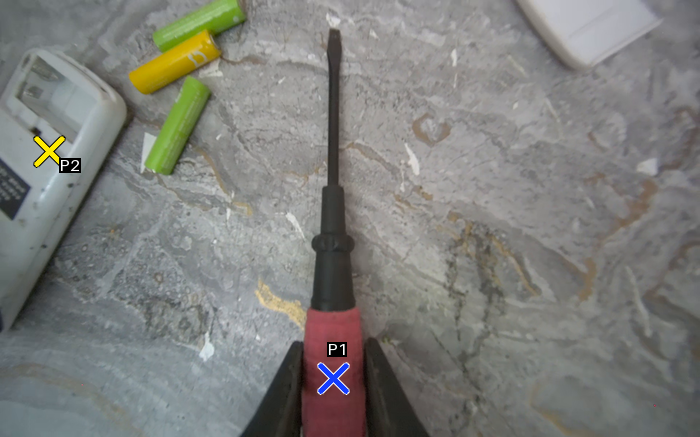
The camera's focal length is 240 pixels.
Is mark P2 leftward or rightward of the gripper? left
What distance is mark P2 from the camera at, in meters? about 0.108 meters
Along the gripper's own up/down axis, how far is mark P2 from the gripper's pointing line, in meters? up 0.062 meters
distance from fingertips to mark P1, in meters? about 0.020 meters
